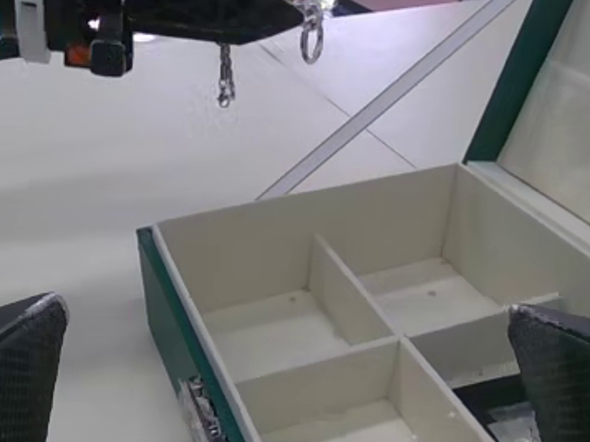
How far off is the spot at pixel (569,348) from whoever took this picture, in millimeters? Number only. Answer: 87
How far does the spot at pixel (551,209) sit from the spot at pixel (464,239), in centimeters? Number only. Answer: 5.0
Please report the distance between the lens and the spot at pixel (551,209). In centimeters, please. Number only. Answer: 30.2
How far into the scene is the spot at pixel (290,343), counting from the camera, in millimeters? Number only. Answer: 295
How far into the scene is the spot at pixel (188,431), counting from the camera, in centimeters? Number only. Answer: 25.7
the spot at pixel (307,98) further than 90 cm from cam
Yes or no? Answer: No
